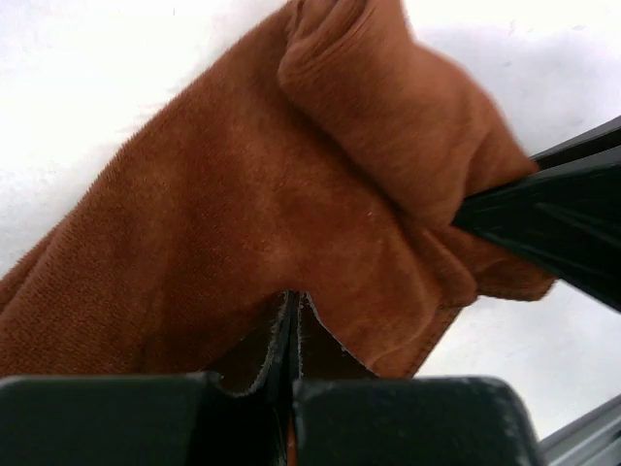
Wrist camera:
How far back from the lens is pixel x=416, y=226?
I'd say 170 mm.
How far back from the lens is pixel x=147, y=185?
I'd say 119 mm.
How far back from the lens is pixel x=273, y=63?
I'd say 136 mm.
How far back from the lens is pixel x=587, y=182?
I'd say 136 mm.
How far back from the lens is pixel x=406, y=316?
I'd say 173 mm.
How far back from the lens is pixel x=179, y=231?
I'd say 127 mm.
